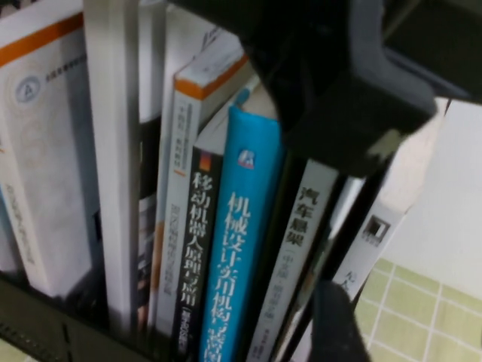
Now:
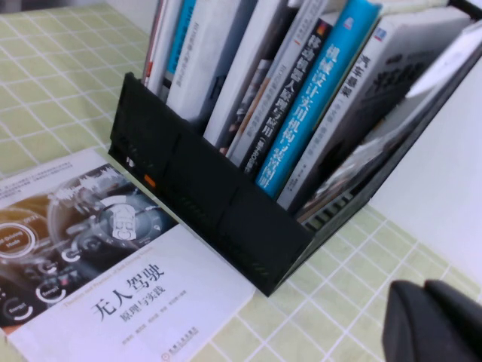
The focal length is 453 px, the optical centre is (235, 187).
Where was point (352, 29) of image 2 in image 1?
[256, 165]
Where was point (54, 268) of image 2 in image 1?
out of view
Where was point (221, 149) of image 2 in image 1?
[140, 311]
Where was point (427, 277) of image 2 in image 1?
[469, 339]
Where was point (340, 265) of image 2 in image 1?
out of view
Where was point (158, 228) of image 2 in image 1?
out of view
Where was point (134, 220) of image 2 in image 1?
out of view
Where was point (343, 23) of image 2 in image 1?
[238, 160]
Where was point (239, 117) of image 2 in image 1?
[144, 270]
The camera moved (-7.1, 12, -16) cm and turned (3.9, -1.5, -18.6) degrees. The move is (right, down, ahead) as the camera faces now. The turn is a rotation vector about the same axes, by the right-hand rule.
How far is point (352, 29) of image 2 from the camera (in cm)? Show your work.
Same point in image 1: (256, 165)
Lens distortion: small
With the camera's turn undone = (256, 165) rotated by (-3.9, 1.5, 18.6) degrees = (269, 205)
Parallax in y = 205 − 29 = 176 px
Pixels from centre = 205 − 187 = 18 px
Depth = (focal length × move down − pixels from centre × move ahead) ÷ parallax = (453 × 12 − 18 × (-16)) ÷ 176 = (5436 − (-288)) ÷ 176 = 5724 ÷ 176 = 32.5 cm
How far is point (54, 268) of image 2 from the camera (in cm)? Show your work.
Same point in image 1: out of view, so can't triangulate
Depth by eye ≈ 39.0 cm
